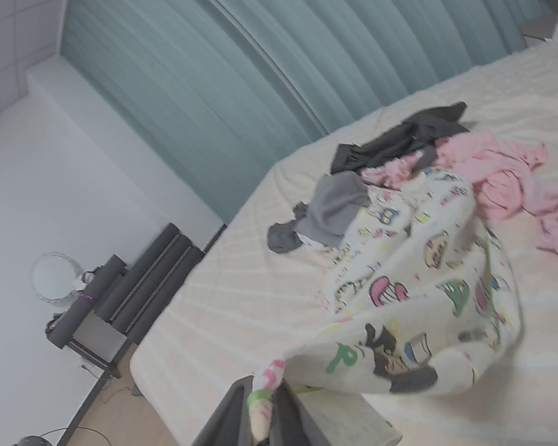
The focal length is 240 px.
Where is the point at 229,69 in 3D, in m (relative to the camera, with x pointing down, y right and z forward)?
(-1.076, -0.316, 1.542)

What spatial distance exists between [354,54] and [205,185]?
73.34 inches

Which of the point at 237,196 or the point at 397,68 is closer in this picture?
the point at 397,68

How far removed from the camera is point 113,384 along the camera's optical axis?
1736 mm

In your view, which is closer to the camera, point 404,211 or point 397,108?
point 404,211

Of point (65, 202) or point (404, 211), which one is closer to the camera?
point (404, 211)

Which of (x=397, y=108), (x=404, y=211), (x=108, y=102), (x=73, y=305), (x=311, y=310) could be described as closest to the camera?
(x=404, y=211)

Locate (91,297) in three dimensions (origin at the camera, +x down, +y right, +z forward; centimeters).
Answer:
(61.9, -162.4, 168.5)

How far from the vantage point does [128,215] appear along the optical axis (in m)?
2.444

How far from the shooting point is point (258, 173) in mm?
2130

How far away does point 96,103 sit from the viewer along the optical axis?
206.3 cm

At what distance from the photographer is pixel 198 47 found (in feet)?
4.850

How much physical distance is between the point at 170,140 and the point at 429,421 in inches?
102.56

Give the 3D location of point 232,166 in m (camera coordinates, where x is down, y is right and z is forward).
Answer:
(-0.521, -0.421, 2.196)

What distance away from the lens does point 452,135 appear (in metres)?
0.471

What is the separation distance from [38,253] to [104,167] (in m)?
1.125

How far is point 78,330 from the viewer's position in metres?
1.729

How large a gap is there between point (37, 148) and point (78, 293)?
169.5 centimetres

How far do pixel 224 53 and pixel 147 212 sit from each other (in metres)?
1.837

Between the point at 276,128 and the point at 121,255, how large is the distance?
80.11 inches

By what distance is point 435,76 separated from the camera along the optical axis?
1.106 meters

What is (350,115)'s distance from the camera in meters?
1.474

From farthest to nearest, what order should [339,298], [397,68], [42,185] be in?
1. [42,185]
2. [397,68]
3. [339,298]
